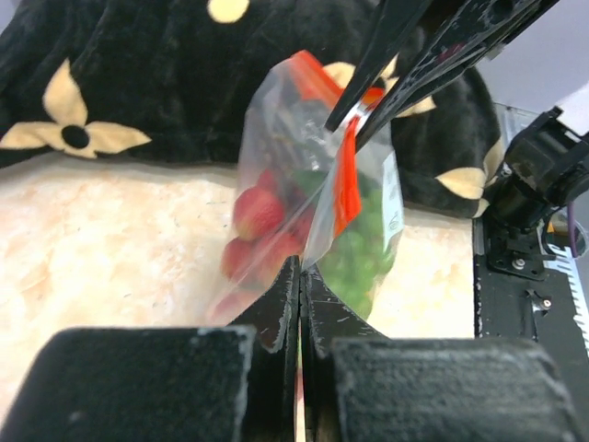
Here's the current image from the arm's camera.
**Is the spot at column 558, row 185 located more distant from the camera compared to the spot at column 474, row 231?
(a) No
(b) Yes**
a

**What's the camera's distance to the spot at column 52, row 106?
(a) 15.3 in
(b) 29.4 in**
a

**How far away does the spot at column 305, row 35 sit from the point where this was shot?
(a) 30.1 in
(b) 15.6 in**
b

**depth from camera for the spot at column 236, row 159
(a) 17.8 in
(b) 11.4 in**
a

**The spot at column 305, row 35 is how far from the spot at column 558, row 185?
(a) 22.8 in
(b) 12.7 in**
b

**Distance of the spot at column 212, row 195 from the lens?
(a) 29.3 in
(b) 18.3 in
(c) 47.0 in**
b

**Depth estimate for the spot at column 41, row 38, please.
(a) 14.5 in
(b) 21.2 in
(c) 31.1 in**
a

